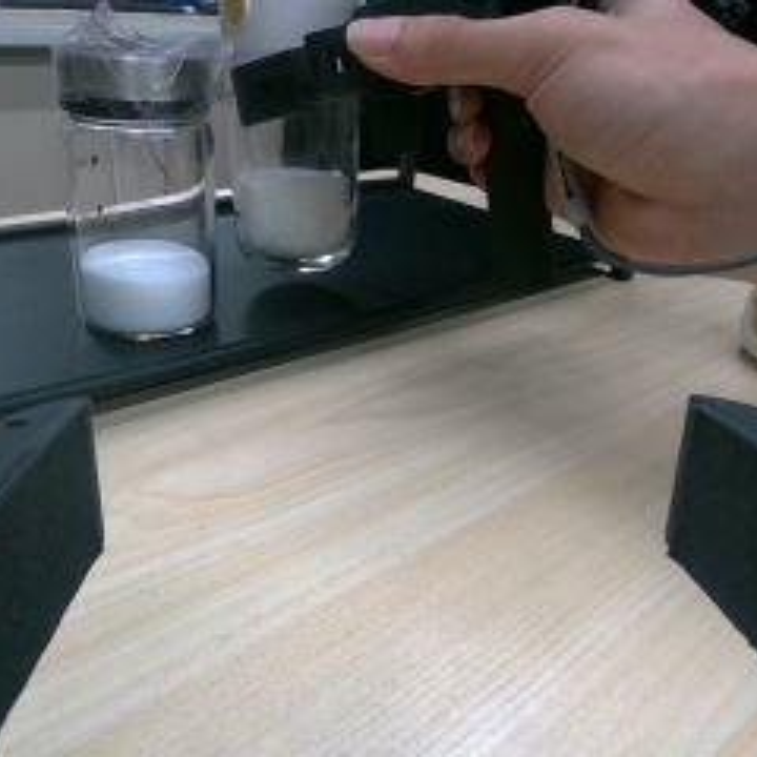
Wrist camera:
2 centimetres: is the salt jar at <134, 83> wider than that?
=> yes
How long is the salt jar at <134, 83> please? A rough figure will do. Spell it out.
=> eleven centimetres
